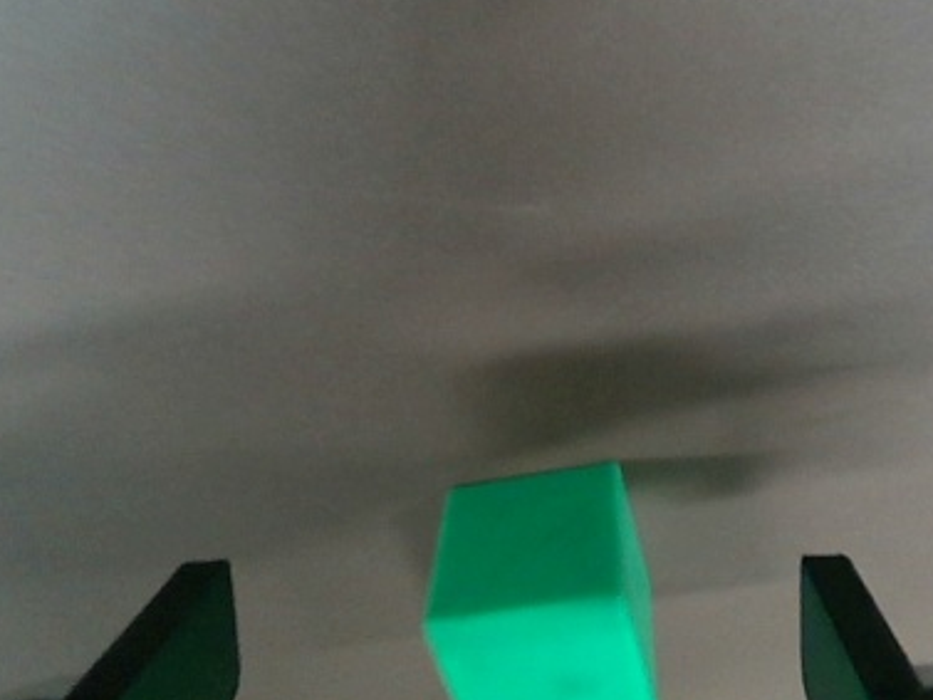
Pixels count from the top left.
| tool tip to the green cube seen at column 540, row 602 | 0.7 cm |
